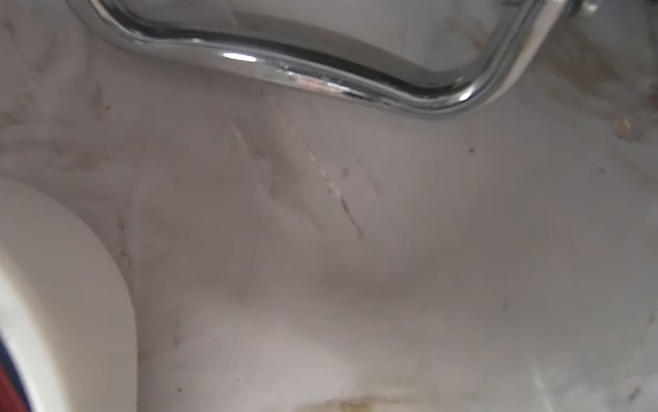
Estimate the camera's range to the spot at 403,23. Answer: 13 cm.
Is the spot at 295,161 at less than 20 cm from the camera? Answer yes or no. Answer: Yes.
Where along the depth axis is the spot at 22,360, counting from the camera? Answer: 6 cm.
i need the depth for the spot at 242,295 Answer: 13 cm.
